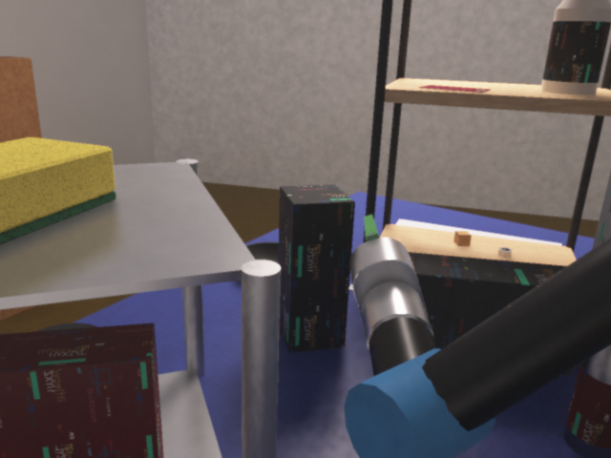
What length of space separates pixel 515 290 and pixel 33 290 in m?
0.471

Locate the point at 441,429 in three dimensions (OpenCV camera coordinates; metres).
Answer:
(0.072, 0.106, 0.283)

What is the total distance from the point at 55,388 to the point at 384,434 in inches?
6.96

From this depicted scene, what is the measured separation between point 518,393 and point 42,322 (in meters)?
2.439

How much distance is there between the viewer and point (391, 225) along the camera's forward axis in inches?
38.10

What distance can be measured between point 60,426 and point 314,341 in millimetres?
352

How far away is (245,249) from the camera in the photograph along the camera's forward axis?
290 mm

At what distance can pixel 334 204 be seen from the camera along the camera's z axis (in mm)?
552

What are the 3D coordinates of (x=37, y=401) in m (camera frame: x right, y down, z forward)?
(-0.140, 0.090, 0.274)

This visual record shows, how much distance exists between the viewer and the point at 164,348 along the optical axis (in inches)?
23.60

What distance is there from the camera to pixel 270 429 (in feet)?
0.964

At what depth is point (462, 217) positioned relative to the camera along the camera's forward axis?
1090 millimetres

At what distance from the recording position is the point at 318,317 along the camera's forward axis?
1.951ft

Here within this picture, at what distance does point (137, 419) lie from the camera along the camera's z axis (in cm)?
29.1

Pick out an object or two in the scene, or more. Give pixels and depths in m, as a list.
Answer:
- box (314,265): 0.571 m
- bottle (606,398): 0.446 m
